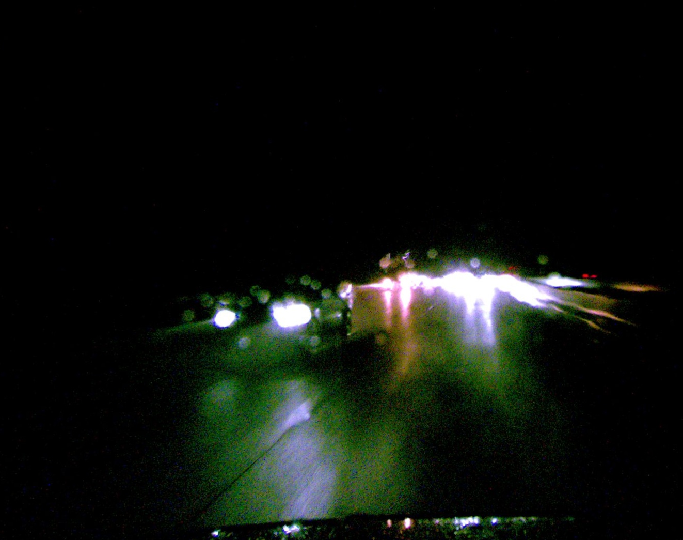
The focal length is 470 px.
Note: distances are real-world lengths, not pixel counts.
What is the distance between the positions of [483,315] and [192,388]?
448 inches

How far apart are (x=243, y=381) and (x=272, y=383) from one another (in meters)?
0.78

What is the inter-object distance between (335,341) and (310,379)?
4.13 meters

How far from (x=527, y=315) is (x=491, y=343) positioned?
6.65 m

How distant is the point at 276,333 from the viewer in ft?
30.3

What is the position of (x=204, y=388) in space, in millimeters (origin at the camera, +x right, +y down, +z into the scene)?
(-2073, 1852, 8057)

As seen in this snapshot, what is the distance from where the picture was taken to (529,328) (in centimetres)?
1236

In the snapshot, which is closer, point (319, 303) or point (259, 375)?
point (259, 375)

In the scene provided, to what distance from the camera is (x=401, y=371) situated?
8.05 m

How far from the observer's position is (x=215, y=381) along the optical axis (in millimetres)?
8685

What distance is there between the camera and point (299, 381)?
26.2 ft

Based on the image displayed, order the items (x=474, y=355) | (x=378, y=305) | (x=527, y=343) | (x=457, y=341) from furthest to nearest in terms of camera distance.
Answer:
(x=378, y=305) → (x=457, y=341) → (x=527, y=343) → (x=474, y=355)

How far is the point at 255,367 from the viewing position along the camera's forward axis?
30.1ft

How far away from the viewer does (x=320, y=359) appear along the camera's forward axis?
974cm

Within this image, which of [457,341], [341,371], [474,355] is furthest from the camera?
[457,341]

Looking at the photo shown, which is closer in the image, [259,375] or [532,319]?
[259,375]

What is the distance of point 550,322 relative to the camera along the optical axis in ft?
44.4

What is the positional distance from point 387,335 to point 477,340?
9.39ft

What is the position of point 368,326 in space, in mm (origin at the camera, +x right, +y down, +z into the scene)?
(847, 1815, 15509)

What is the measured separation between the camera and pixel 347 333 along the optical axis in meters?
11.8

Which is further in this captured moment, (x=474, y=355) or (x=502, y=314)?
(x=502, y=314)

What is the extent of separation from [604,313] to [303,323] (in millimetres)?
7002

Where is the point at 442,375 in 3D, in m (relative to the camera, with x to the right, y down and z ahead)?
(1.60, 1.73, 7.52)
